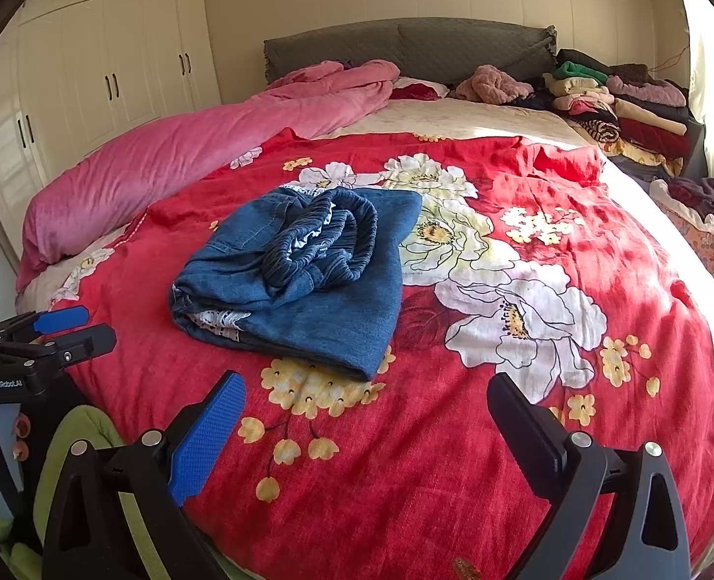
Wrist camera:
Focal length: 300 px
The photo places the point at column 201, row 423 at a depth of 7.5 cm.
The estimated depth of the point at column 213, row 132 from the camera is 58.6 cm.
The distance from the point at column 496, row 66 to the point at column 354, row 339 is 206.4 cm.
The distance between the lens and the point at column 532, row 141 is 41.8 cm.
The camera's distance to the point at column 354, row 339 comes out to 18.8 cm.
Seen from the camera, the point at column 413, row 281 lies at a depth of 24.6 cm.
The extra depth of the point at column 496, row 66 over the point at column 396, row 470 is 121.6 cm.
